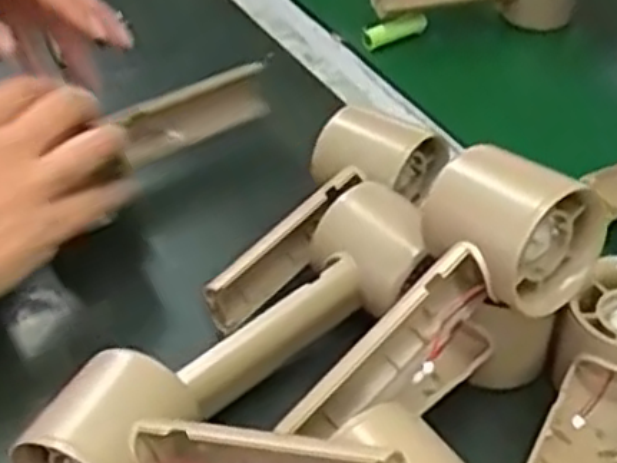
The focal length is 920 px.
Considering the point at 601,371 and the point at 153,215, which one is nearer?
the point at 601,371

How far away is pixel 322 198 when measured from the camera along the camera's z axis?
47.4cm

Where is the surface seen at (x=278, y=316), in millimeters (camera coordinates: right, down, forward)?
(-13, 38, 413)

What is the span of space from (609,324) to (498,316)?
0.154ft

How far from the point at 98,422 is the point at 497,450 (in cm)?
18.5

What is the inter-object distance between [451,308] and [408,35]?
1.169 feet

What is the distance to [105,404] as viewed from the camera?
14.12 inches

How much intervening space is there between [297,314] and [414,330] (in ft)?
0.197

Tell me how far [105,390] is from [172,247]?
215mm

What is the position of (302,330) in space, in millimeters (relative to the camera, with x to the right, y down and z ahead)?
(-3, 45, 420)

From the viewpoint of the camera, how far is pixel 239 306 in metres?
0.463

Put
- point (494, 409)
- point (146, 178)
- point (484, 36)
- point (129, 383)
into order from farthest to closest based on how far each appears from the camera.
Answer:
1. point (484, 36)
2. point (146, 178)
3. point (494, 409)
4. point (129, 383)

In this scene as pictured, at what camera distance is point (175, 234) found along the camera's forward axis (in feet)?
1.863

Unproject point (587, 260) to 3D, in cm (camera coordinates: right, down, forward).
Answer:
(11.9, 1.2, 39.0)

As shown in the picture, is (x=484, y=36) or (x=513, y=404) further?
(x=484, y=36)

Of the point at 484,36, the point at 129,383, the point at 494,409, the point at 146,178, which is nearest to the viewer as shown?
the point at 129,383

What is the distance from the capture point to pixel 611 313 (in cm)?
39.5

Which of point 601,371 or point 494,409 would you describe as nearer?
point 601,371

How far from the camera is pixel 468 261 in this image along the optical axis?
370 mm

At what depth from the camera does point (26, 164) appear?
1.422 feet

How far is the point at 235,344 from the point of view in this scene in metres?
0.404

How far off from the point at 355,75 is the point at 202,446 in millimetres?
351

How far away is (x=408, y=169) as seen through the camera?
0.485 m
